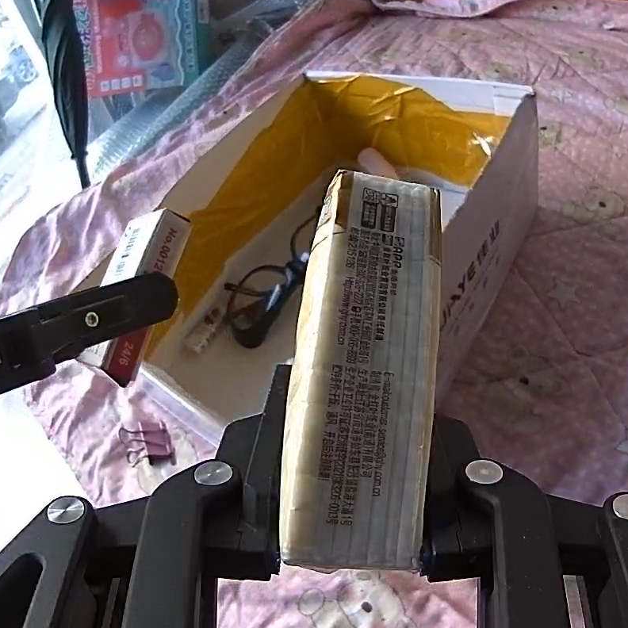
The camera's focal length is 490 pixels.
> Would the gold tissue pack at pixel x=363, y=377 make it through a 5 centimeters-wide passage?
Yep.
